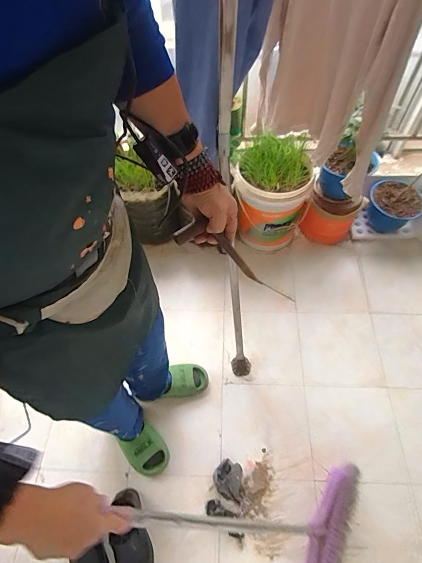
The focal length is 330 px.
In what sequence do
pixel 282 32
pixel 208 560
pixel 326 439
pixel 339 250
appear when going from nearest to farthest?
pixel 282 32
pixel 208 560
pixel 326 439
pixel 339 250

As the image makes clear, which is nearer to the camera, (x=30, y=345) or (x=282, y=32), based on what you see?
(x=30, y=345)

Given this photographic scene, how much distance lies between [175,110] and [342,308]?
1.238 meters

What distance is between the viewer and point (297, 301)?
58.32 inches

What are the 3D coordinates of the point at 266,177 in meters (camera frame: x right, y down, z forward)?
(0.226, -0.423, 1.361)

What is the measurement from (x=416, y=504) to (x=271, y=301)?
0.845 m

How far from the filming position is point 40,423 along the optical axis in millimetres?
1151

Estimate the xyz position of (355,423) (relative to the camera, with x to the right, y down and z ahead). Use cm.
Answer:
(52.6, 51.8, 122.2)

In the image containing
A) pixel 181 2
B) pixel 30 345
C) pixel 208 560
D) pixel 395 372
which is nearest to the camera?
pixel 30 345

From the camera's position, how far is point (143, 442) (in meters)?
1.131

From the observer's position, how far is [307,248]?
65.42 inches

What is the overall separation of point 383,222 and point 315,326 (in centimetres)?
65.4

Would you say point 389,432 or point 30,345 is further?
point 389,432

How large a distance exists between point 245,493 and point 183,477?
20.8 centimetres

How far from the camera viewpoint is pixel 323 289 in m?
1.531

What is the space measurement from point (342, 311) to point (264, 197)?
0.608 metres

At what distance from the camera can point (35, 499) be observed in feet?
1.282

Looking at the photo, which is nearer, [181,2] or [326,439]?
[181,2]

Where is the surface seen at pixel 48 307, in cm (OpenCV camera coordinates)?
(-20.2, 3.2, 41.5)

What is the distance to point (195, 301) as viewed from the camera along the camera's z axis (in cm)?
148.6

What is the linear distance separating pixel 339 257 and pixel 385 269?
219 mm

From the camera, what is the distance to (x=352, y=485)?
1.027 m

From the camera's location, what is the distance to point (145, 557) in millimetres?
1001
